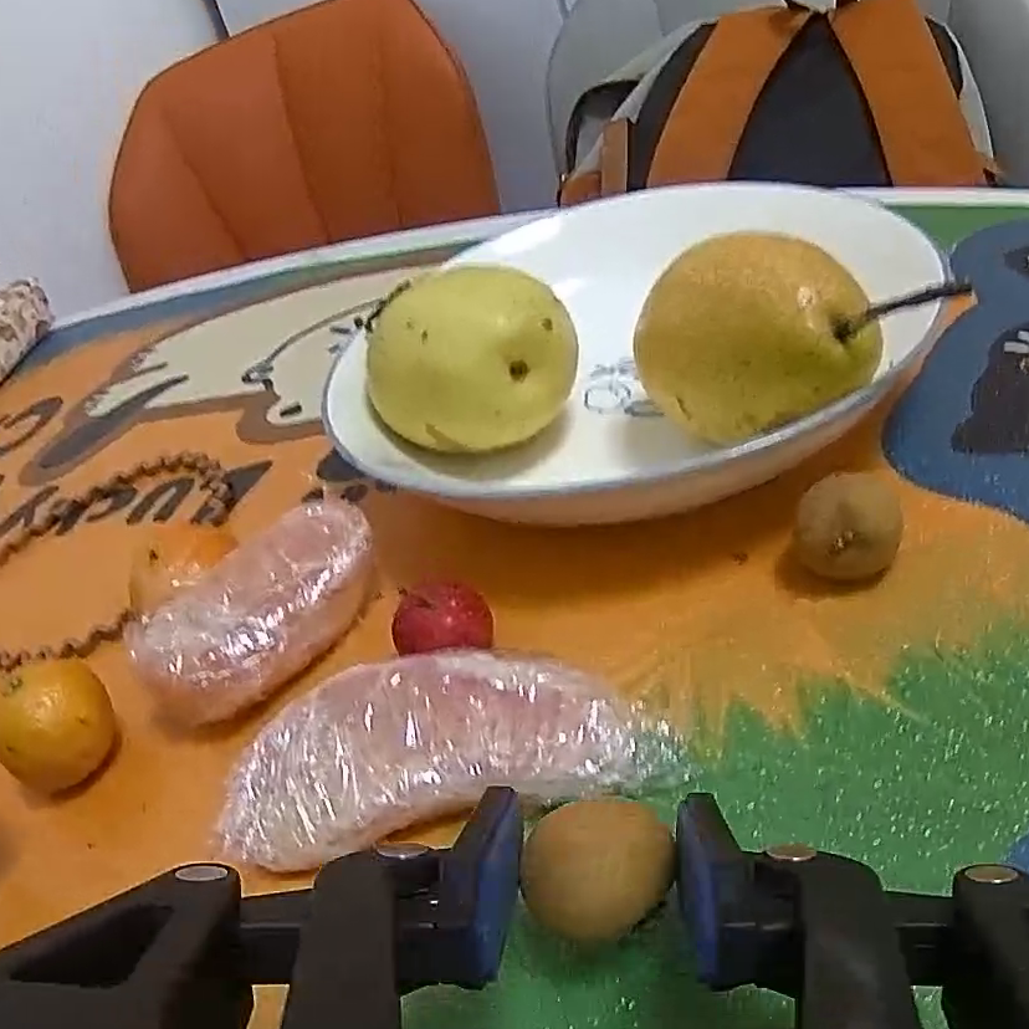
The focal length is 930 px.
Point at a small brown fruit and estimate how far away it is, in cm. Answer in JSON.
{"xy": [598, 869], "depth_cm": 12.8}
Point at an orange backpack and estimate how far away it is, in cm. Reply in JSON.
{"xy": [809, 98], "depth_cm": 62.1}
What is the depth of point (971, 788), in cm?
17.8
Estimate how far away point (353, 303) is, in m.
0.463
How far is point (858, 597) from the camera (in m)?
0.226
